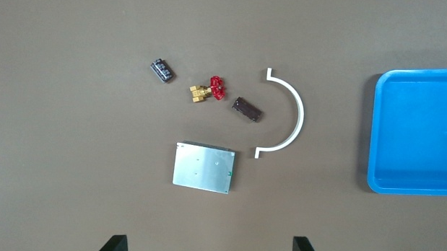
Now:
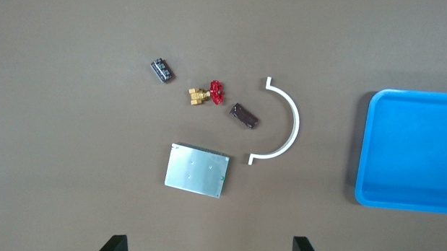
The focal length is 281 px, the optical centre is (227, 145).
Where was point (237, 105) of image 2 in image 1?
[239, 99]
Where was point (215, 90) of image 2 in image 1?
[216, 86]
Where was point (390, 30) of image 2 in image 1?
[392, 8]
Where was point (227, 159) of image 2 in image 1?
[232, 154]
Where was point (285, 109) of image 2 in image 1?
[288, 99]
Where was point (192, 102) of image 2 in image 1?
[194, 100]
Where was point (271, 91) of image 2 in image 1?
[272, 82]
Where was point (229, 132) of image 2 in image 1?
[233, 127]
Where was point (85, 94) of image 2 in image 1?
[90, 100]
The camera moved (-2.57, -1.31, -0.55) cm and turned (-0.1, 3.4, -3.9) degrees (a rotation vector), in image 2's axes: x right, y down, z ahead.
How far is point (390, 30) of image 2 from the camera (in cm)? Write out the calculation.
In image 1: (392, 8)
Lens distortion: small
With the camera's turn undone = (392, 8) rotated by (0.1, -3.4, 3.9) degrees = (379, 23)
Parallax in x = 379 - 390 = -11 px
Pixels from centre = 379 - 227 = 152 px
Depth = (focal length * move right - pixels from centre * move ahead) / parallax = (281 * (-2.57) - 152 * (-0.55)) / (-11) = (-722.17 - (-83.6)) / (-11) = -638.57 / (-11) = 58.1 cm
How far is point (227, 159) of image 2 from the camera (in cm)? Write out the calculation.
In image 1: (232, 154)
Lens distortion: small
With the camera's turn undone = (232, 154) rotated by (0.1, -3.4, 3.9) degrees = (215, 153)
Parallax in x = 215 - 227 = -12 px
Pixels from centre = 215 - 227 = -12 px
Depth = (focal length * move right - pixels from centre * move ahead) / parallax = (281 * (-2.57) - (-12) * (-0.55)) / (-12) = (-722.17 - 6.6) / (-12) = -728.77 / (-12) = 60.7 cm
